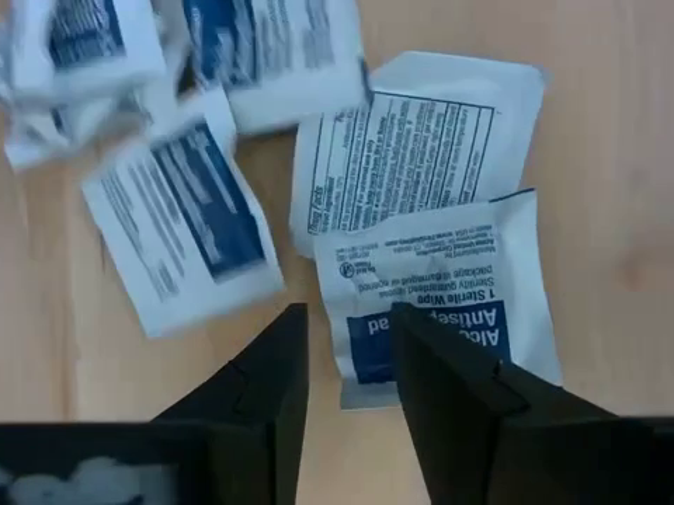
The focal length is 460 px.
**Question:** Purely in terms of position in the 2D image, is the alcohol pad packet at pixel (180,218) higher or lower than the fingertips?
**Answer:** Higher

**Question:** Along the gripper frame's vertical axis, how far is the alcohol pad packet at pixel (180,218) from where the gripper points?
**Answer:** 2.2 cm up

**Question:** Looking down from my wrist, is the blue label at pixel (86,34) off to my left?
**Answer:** Yep

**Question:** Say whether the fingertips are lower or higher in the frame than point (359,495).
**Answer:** Higher

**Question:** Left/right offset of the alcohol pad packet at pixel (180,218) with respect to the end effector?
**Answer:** 4.5 cm to the left

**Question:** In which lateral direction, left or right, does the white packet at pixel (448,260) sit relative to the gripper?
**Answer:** Right

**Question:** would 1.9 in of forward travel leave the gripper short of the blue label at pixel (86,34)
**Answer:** Nope

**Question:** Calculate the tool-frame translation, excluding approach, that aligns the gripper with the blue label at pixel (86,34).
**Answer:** 6.7 cm to the left and 6.6 cm up

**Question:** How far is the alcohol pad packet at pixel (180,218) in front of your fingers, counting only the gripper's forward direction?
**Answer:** About 1.7 cm

